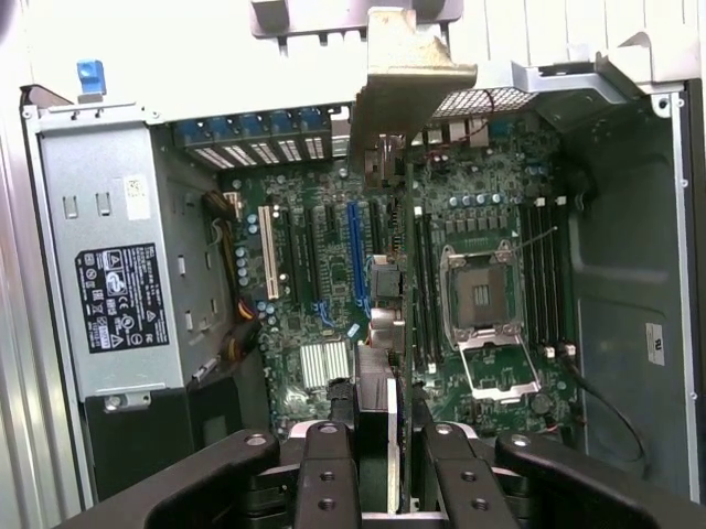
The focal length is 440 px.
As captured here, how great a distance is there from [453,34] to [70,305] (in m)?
0.406

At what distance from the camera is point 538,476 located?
95mm

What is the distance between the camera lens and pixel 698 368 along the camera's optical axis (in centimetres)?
28.0

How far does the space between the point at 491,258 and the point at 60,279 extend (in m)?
0.349

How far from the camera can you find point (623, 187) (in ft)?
1.101

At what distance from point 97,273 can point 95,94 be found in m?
0.110

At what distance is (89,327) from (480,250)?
327mm

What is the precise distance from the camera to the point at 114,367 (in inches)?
10.59

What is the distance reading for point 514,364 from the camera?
42.6 centimetres

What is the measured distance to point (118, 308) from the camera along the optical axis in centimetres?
26.7

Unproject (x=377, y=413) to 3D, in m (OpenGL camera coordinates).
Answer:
(0.007, -0.039, -0.118)

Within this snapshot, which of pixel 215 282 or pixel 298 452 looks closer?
pixel 298 452

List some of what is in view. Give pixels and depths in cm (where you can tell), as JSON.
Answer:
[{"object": "gpu", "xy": [377, 376], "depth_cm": 13.1}, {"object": "bracket", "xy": [408, 77]}]

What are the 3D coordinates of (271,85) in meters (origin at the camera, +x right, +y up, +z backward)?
(-0.048, 0.110, -0.258)

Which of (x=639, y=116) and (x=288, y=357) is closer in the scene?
(x=639, y=116)

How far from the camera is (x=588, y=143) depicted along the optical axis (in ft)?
1.224

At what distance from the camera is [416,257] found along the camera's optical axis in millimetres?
417

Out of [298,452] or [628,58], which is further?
[628,58]
